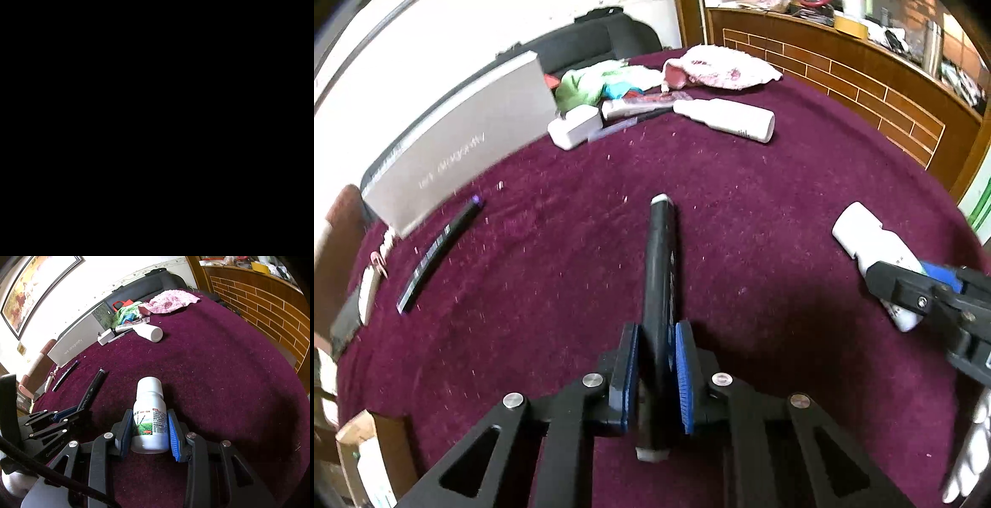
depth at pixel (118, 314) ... 16.0 inches
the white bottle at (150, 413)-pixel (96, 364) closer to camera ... The white bottle at (150, 413)
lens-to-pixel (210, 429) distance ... 3.8 inches
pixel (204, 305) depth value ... 8.6 inches
